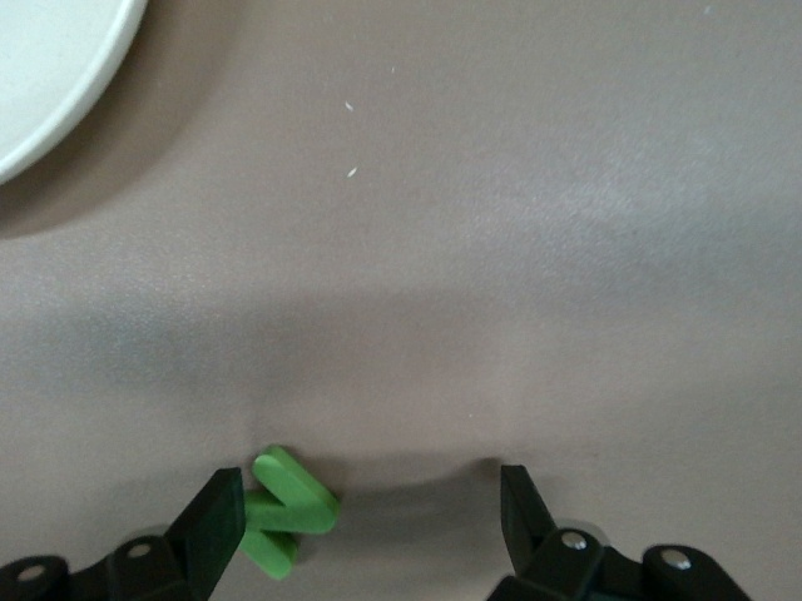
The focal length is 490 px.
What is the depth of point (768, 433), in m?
0.155
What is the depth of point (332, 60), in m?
0.152
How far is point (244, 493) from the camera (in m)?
0.157
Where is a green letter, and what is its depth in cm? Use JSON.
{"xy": [285, 511], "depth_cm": 15.2}
